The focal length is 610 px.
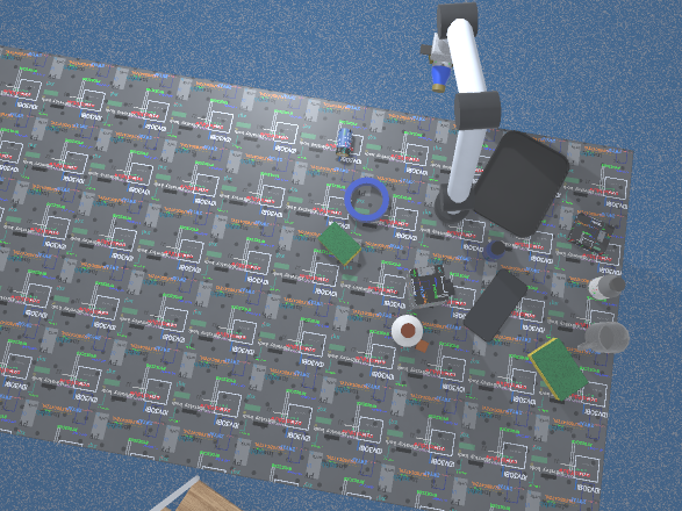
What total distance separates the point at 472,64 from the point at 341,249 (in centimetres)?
53.8

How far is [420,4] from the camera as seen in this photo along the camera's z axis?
2168 mm

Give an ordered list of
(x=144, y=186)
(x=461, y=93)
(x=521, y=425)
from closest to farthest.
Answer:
(x=461, y=93)
(x=521, y=425)
(x=144, y=186)

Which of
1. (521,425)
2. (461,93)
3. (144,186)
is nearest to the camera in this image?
(461,93)

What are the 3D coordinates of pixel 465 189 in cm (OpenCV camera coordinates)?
(25.6, -13.5, 124.4)

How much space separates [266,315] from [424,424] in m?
0.43

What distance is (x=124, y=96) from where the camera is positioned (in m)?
1.52

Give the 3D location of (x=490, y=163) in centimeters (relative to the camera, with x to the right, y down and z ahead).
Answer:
(35.9, -22.1, 143.9)

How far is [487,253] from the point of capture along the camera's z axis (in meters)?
1.36

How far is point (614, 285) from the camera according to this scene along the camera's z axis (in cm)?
126.1

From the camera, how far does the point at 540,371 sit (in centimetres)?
133.6

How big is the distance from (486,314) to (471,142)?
475mm

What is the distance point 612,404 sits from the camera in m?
1.95

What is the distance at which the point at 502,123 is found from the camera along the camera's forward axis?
2090 millimetres

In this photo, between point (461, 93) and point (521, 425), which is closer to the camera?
point (461, 93)

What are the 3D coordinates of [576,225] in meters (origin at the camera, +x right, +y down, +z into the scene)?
(0.544, -0.068, 1.381)

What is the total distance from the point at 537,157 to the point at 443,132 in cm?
23.3

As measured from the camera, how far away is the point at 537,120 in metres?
2.08

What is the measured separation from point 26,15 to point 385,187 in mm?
1647

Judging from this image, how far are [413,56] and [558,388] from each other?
1.31 m

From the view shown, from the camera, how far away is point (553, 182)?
4.669ft
